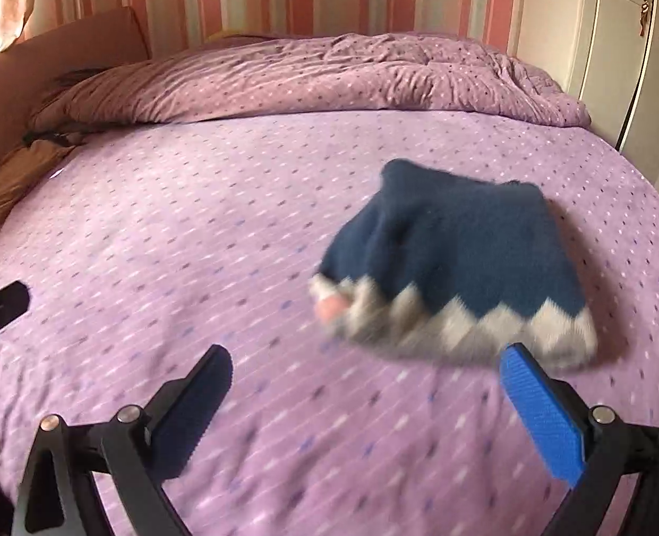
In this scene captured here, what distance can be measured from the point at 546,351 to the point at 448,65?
0.88 meters

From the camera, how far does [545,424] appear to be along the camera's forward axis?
71 millimetres

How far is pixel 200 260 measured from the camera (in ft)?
1.40

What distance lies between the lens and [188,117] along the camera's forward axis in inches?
32.39

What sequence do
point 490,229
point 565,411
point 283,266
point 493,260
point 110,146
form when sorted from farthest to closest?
point 110,146, point 283,266, point 490,229, point 493,260, point 565,411

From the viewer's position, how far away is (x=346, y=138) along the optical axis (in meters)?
0.67

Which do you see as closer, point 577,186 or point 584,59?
point 577,186

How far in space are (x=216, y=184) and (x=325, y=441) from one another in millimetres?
478

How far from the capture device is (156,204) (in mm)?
539

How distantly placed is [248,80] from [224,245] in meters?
0.58

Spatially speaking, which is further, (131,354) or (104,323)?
(104,323)

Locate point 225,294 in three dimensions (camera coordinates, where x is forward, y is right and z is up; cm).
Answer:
(38.2, -12.5, -3.2)

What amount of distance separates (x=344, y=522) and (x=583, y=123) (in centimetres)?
116.2

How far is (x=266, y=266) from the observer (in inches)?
16.20

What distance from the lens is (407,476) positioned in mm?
224

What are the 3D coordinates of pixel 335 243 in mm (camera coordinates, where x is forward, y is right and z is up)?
(404, 8, 30)

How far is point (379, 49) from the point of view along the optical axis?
835 millimetres

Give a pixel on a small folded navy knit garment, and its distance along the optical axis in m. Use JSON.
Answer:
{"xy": [463, 262], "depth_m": 0.300}

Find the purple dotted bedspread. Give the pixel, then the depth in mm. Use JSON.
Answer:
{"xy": [205, 230], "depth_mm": 474}
